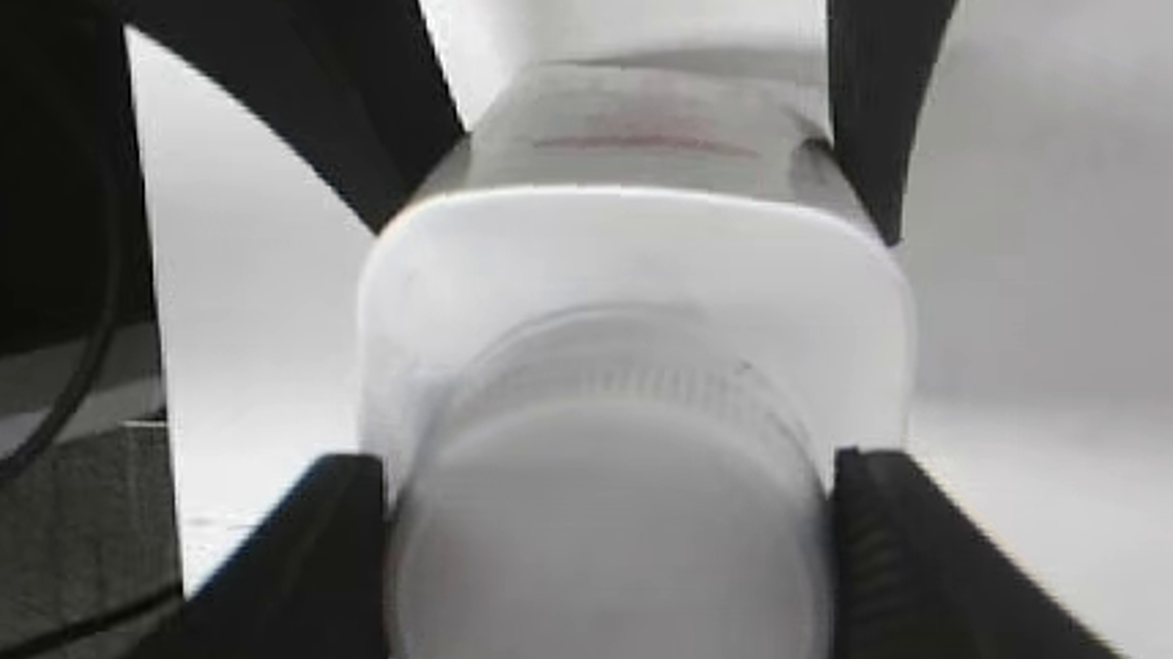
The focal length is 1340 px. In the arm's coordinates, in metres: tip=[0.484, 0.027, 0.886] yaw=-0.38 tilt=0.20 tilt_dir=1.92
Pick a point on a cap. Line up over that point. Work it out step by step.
Cap: pixel (608, 602)
Going straight down, the gripper lands at: (614, 556)
Gap right in the picture ≈ 0.001 m
Gap up in the picture ≈ 0.001 m
Picture right, in the arm's axes = (cos(yaw), sin(yaw)) = (cos(-0.38), sin(-0.38)) = (0.929, -0.371)
Picture up, in the arm's axes = (-sin(yaw), cos(yaw)) = (0.371, 0.929)
Move = gap right × picture right + gap up × picture up = 0.001 × (0.929, -0.371) + 0.001 × (0.371, 0.929) = (0.001, 0.001) m
Target = tip + move = (0.484, 0.027) + (0.001, 0.001) = (0.485, 0.028) m
Length of the move = √(0.001² + 0.001²) = 0.001 m
Already lined up (within 0.02 m)? 0.001 < 0.02, so yes
